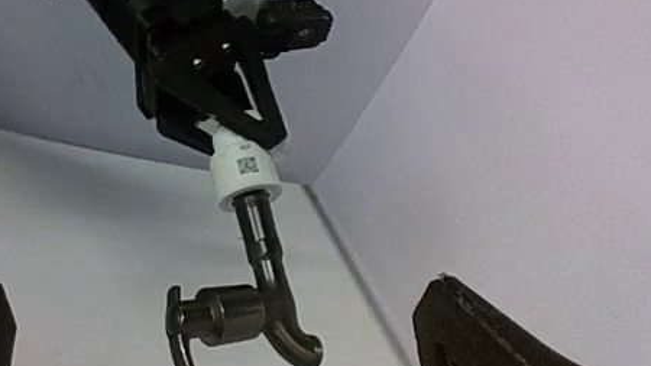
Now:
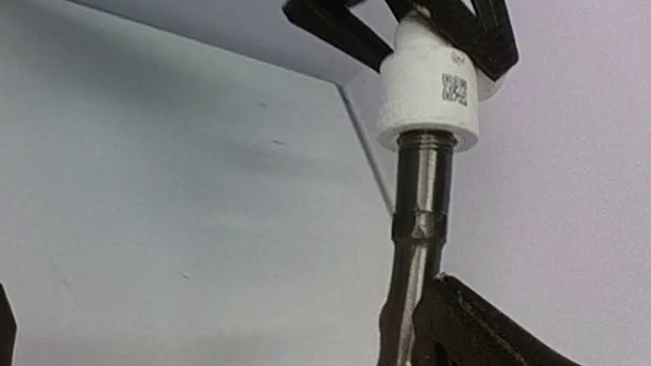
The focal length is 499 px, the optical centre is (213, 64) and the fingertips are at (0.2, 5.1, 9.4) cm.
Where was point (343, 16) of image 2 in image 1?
[192, 130]
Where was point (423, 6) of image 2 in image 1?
[215, 118]
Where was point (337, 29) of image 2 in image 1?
[189, 140]
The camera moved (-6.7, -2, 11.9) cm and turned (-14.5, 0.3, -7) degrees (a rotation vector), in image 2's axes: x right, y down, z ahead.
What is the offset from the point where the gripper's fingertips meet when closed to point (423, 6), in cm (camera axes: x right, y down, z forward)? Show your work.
Same point in image 1: (215, 118)
Lens distortion: large, but it has little effect on this depth
Corrected for the turn = (215, 118) rotated by (14.5, -0.3, 7) degrees = (214, -9)
Disparity in x = 214 - 423 = -209 px
Pixels from centre = 214 - 213 = 1 px
Depth = (focal length · move right - pixels from centre · move ahead) / disparity = (499 · (-6.7) - 1 · 11.9) / (-209) = (-3343.3 - 11.9) / (-209) = -3355.2 / (-209) = 16.1 cm
Right of the camera ≈ 7.2 cm
Down from the camera ≈ -2.0 cm
Offset = (right, down, depth) - fingertips = (7.2, -2.0, 16.1) - (0.2, 5.1, 9.4) = (7.0, -7.1, 6.7) cm
Is that point where the fingertips would close? no
